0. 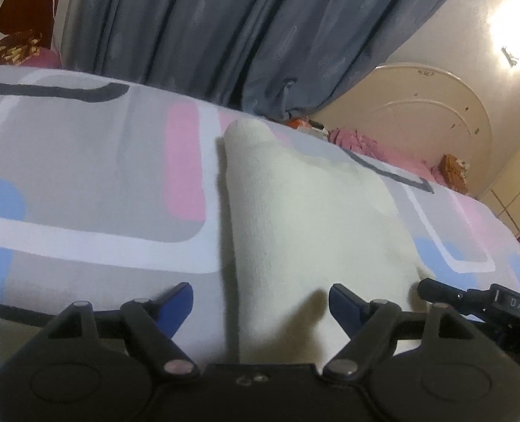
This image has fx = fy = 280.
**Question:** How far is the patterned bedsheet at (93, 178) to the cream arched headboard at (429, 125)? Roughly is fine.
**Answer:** 182 centimeters

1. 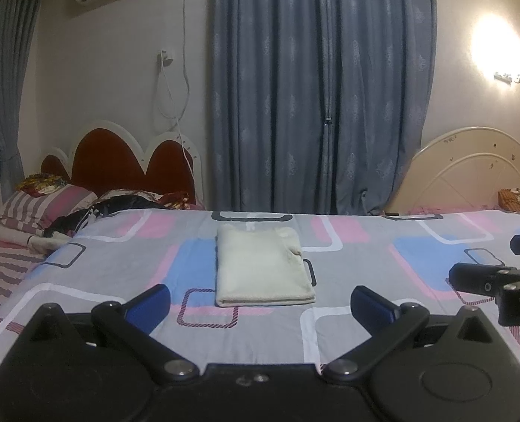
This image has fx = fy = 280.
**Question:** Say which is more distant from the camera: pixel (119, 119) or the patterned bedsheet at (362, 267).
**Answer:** pixel (119, 119)

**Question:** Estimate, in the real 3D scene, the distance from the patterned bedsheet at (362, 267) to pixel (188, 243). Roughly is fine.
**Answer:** 44 centimeters

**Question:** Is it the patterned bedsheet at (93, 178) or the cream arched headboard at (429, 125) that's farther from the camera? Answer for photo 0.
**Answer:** the cream arched headboard

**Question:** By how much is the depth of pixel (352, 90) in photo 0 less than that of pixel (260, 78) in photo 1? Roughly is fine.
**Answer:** 28 centimeters

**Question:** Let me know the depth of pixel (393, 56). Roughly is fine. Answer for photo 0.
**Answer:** 114 centimeters

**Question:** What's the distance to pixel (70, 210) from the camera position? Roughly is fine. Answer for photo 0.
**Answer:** 16 centimeters

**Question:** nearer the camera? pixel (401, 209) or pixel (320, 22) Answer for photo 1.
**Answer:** pixel (320, 22)

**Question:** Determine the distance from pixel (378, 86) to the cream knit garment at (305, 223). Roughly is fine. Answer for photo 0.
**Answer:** 137 centimeters

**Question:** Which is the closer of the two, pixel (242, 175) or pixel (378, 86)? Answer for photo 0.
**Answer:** pixel (242, 175)

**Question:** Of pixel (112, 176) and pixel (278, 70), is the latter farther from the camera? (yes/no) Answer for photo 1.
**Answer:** no

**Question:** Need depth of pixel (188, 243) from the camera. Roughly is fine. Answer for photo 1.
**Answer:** 71 centimeters

